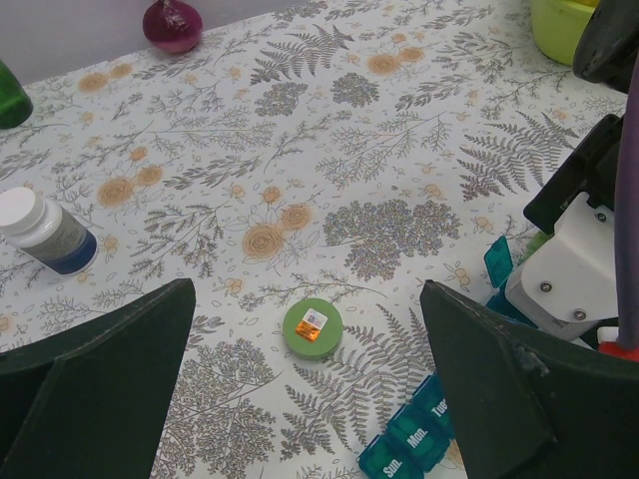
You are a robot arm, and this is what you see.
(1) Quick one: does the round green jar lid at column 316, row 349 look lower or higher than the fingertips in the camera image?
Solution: lower
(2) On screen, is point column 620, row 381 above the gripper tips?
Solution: no
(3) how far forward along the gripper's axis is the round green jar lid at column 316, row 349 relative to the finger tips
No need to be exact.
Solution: approx. 2in
